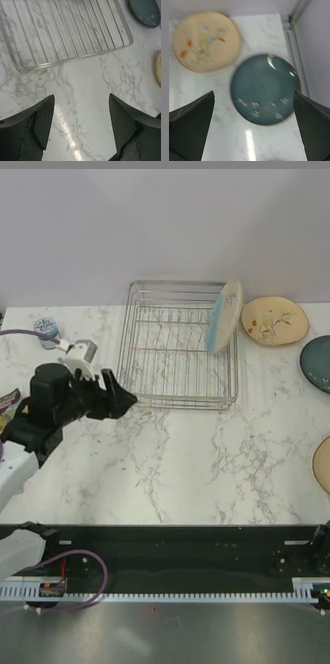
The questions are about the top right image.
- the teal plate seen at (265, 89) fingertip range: 302 mm.
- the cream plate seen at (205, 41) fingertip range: 374 mm.
